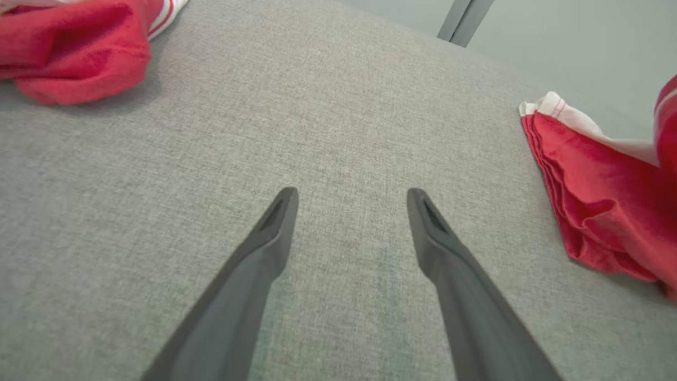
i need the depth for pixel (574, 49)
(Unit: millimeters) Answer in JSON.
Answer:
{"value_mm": 568}
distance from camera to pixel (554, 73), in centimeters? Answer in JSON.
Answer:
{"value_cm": 61}
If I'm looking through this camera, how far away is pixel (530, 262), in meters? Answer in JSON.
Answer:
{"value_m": 0.15}
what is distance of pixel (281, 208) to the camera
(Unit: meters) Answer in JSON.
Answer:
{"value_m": 0.09}
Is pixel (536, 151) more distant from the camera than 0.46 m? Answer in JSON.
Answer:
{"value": false}
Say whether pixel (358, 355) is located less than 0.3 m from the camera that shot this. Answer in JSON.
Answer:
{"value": true}
